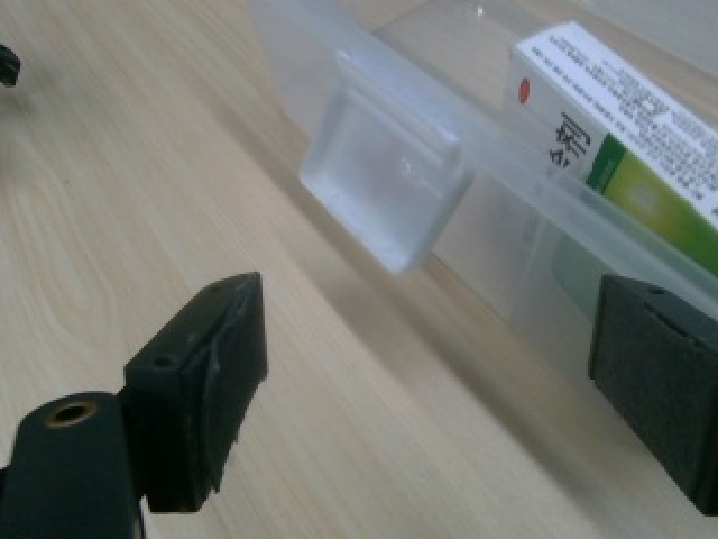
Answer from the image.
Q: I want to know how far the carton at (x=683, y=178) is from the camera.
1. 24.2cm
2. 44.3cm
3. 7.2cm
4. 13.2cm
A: 4. 13.2cm
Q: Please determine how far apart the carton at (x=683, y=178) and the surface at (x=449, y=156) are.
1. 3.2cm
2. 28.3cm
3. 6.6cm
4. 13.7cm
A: 3. 6.6cm
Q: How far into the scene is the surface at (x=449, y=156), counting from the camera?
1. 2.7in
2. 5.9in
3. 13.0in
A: 2. 5.9in
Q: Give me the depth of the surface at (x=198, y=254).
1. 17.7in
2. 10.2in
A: 2. 10.2in
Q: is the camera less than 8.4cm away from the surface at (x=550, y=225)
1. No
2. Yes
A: 1. No
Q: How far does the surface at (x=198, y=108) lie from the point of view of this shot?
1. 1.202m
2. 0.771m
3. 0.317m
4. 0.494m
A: 3. 0.317m
